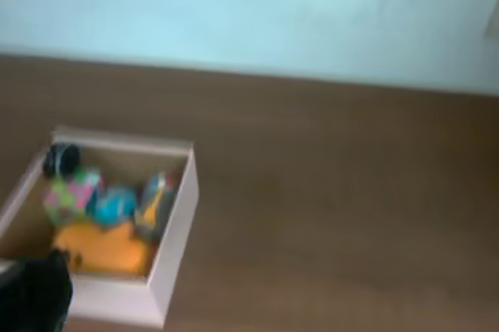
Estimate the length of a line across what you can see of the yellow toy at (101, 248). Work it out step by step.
Real size ≈ 10.8 cm
Edge pixels: (54, 248), (150, 248)
Size in the image = 150 − 54 = 96 px
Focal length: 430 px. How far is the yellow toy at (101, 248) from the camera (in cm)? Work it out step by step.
Depth = focal length × real size / size in the image = 430 × 10.8 / 96 = 48.4 cm
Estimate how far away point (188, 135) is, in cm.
72.2
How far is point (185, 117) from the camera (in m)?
0.754
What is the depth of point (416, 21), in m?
0.759
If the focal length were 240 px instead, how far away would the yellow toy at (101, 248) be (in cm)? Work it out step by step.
Depth = focal length × real size / size in the image = 240 × 10.8 / 96 = 27.0 cm
